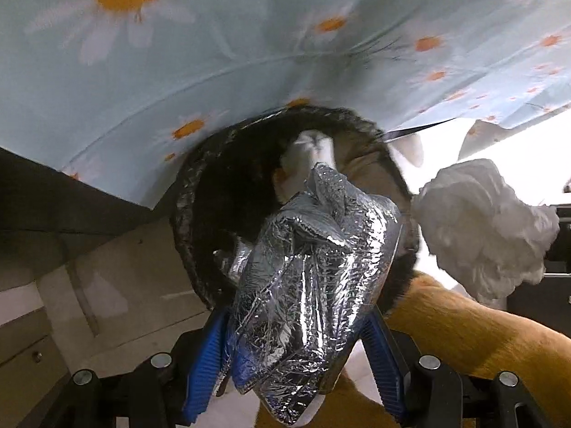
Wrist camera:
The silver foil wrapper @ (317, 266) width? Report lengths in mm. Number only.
47
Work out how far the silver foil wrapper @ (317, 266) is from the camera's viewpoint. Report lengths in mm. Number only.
95
